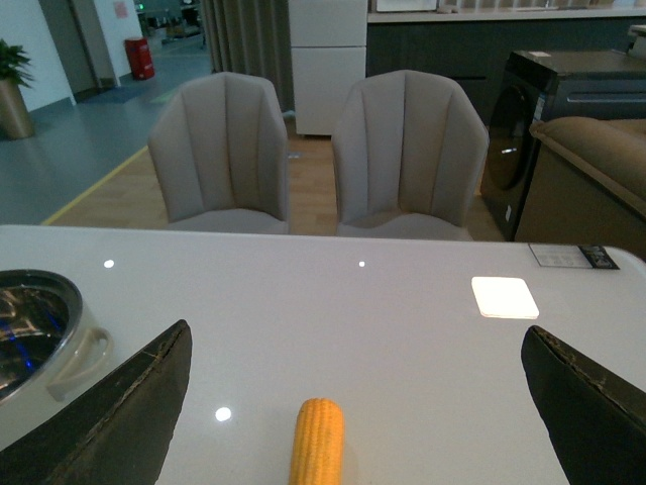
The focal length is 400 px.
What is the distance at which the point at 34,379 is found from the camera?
0.351 metres

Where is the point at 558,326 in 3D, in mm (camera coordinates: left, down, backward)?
(-351, 119, -595)

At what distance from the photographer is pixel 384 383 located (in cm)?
50.6

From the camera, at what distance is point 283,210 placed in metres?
1.295

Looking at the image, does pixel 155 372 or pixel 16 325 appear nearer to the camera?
pixel 155 372

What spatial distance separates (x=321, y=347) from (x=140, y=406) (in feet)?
1.644

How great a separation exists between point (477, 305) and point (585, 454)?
0.591m

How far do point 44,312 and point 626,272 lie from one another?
2.954 feet

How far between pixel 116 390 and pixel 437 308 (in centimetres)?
60.4

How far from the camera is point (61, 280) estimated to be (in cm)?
46.1

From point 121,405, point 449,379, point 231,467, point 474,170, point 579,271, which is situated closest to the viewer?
point 121,405

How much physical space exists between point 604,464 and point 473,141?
1.117m

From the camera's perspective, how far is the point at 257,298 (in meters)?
0.660

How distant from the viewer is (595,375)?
0.260ft

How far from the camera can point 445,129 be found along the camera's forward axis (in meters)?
1.119

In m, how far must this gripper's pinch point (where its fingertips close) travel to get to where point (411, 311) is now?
0.547

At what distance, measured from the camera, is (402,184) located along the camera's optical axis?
4.083 ft

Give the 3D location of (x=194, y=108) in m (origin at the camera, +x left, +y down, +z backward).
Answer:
(0.380, -0.408, -1.179)

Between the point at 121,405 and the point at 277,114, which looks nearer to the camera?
the point at 121,405

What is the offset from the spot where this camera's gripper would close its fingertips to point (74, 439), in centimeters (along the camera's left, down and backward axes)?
(4.7, 0.8, 3.8)

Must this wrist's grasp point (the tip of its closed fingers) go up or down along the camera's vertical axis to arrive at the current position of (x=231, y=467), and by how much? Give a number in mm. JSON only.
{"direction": "down", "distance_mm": 205}

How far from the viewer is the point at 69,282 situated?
1.492 ft

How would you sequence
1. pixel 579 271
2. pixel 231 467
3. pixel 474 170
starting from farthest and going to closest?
pixel 474 170
pixel 579 271
pixel 231 467

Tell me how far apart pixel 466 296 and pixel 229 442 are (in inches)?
16.62

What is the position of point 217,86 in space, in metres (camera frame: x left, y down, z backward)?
(0.308, -0.468, -1.165)

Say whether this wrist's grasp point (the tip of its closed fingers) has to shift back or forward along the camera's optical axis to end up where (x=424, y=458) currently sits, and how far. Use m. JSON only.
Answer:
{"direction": "forward", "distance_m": 0.320}

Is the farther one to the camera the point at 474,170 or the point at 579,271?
the point at 474,170
